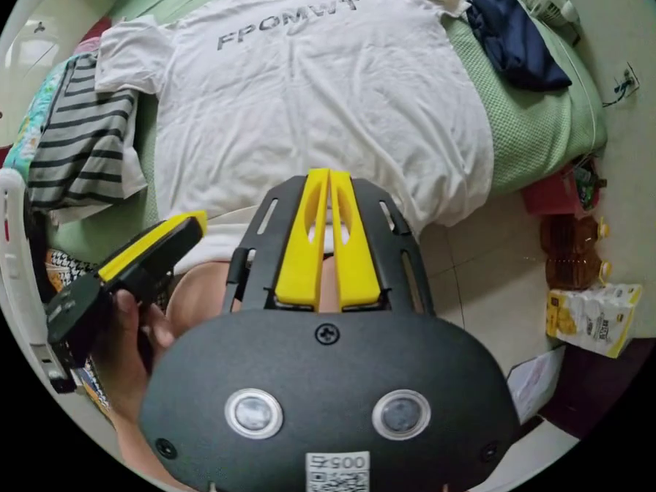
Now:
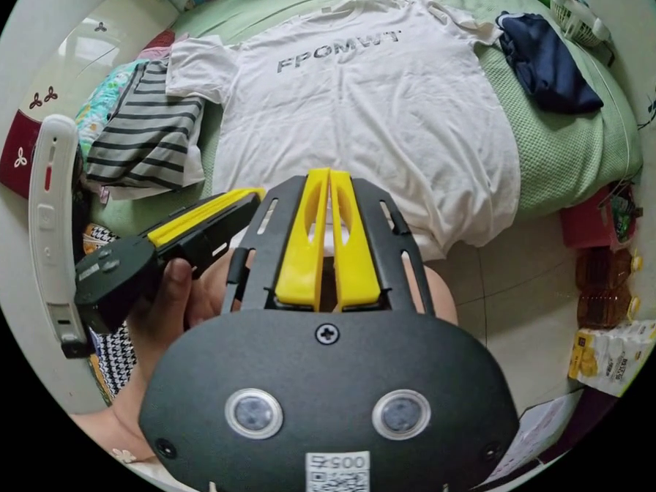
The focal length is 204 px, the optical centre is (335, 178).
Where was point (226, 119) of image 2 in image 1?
[162, 111]
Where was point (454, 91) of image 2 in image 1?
[421, 65]
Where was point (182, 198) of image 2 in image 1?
[126, 213]
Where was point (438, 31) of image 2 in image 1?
[400, 0]
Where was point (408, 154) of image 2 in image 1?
[376, 137]
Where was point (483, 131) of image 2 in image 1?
[455, 109]
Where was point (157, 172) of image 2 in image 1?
[95, 186]
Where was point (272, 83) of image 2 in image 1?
[212, 63]
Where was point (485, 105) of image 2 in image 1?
[455, 80]
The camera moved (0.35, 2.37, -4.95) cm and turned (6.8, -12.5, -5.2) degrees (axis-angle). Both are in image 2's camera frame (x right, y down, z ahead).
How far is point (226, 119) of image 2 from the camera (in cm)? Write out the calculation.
Same point in image 1: (162, 111)
Lens distortion: too large to triangulate
Estimated depth ≈ 46.9 cm
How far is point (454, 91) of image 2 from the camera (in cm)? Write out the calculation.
Same point in image 1: (421, 65)
Lens distortion: too large to triangulate
Estimated depth ≈ 34.3 cm
